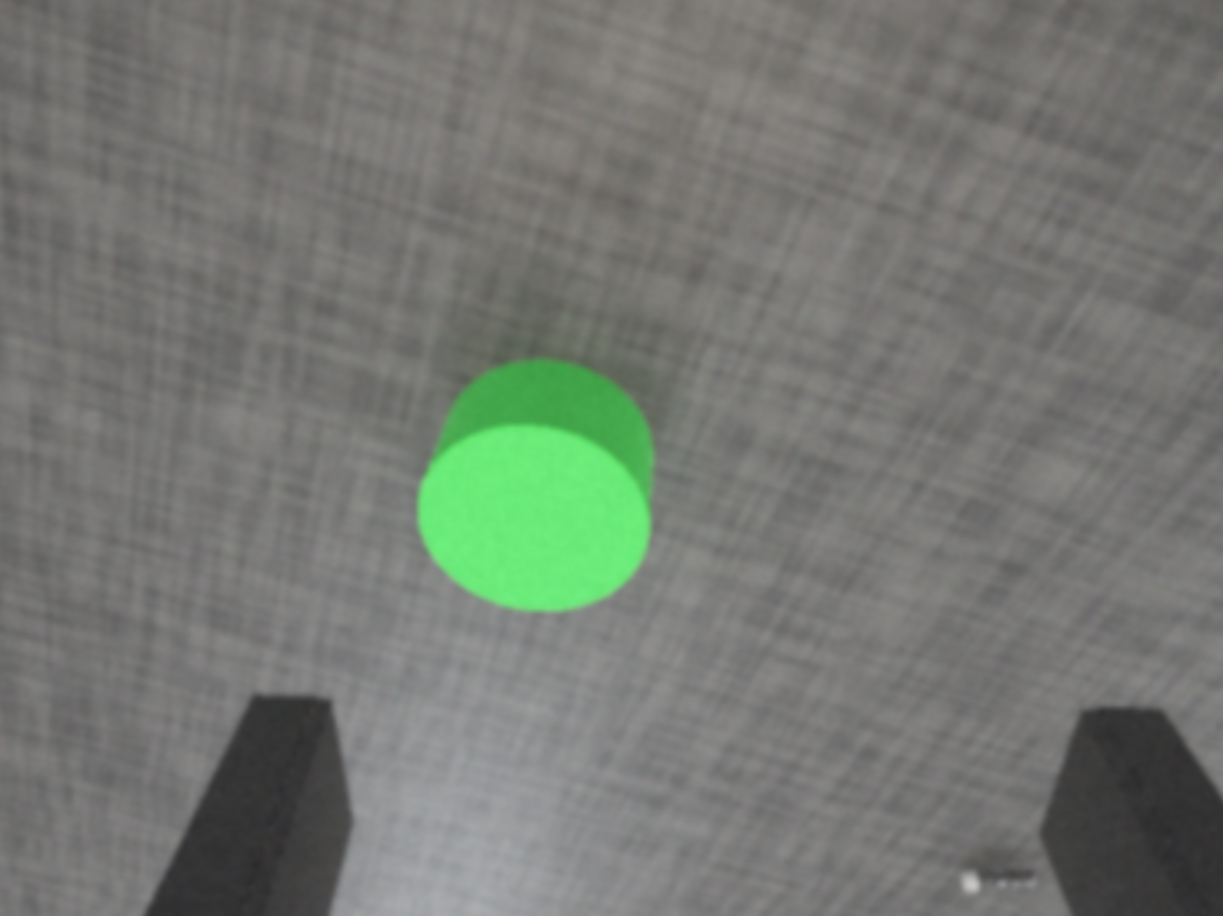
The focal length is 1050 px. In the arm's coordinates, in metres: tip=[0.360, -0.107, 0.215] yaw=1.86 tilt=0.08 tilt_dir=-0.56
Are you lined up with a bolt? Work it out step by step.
Bolt: pixel (994, 877)
Where the gripper would land: (697, 271)
Error right in the image ~ 0.105 m
Error up in the image ~ -0.198 m
Image right, in the arm's axes = (cos(yaw), sin(yaw)) = (cos(1.86), sin(1.86)) = (-0.285, 0.958)
Image up, in the arm's axes = (-sin(yaw), cos(yaw)) = (-0.958, -0.285)
Move = error right * image right + error up * image up = 0.105 * (-0.285, 0.958) + (-0.198) * (-0.958, -0.285) = (0.160, 0.157) m
New position = tip + move = (0.360, -0.107) + (0.160, 0.157) = (0.520, 0.050) m
Length of the move = sqrt(0.160**2 + 0.157**2) = 0.224 m
Lined up (within 0.02 m)? 0.224 >= 0.02, so no
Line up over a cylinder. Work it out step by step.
Cylinder: pixel (541, 487)
Where the gripper would land: (697, 271)
Error right in the image ~ -0.032 m
Error up in the image ~ -0.040 m
Image right, in the arm's axes = (cos(yaw), sin(yaw)) = (cos(1.86), sin(1.86)) = (-0.285, 0.958)
Image up, in the arm's axes = (-sin(yaw), cos(yaw)) = (-0.958, -0.285)
Move = error right * image right + error up * image up = -0.032 * (-0.285, 0.958) + (-0.040) * (-0.958, -0.285) = (0.047, -0.019) m
New position = tip + move = (0.360, -0.107) + (0.047, -0.019) = (0.407, -0.126) m
Length of the move = sqrt(0.047**2 + (-0.019)**2) = 0.051 m
Lined up before the move (within 0.02 m)? 0.051 >= 0.02, so no
